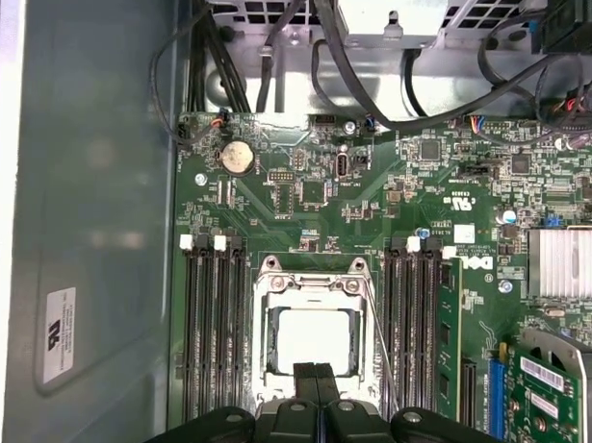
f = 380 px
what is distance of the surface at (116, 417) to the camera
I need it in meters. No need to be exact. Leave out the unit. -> 0.18
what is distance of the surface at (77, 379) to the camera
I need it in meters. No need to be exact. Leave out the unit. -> 0.14
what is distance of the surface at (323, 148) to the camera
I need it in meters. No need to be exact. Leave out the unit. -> 0.25
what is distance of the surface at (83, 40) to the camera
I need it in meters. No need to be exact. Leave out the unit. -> 0.14
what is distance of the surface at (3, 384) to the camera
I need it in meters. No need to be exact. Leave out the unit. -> 0.09
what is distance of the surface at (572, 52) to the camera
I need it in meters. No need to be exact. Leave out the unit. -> 0.20
